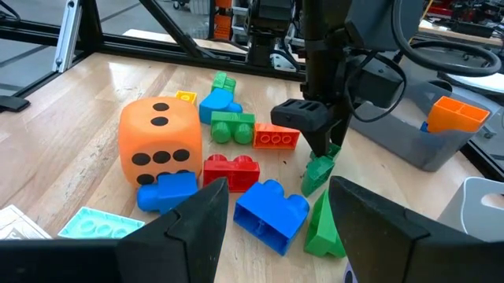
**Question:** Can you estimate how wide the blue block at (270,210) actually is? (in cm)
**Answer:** 6.5 centimeters

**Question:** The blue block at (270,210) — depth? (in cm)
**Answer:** 25.2 centimeters

